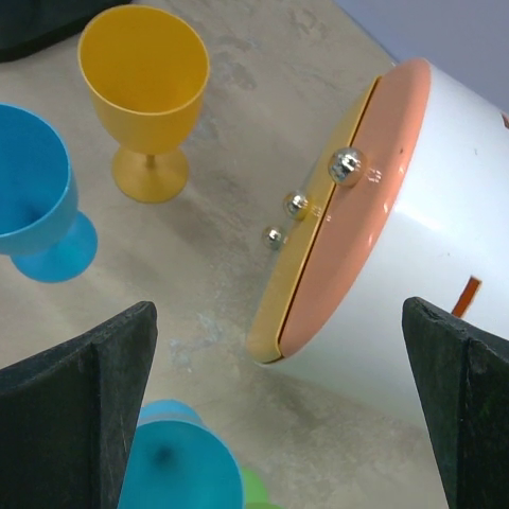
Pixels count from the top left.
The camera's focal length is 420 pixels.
Operator: If the robot must leave behind whichever item appears nearer the bottom of the photo, which of the yellow cup seen at [142, 58] or the blue cup seen at [3, 180] does it take?
Robot: the yellow cup
Operator: To narrow the gap between the yellow cup seen at [142, 58] and the blue cup seen at [3, 180] by nudging only the blue cup seen at [3, 180], which side of the blue cup seen at [3, 180] do you touch, right or left, in the camera's view?
Robot: left
Operator: Which way should the gripper move sideways to back away from the yellow cup seen at [142, 58], right or left, from the camera's view?
Robot: right
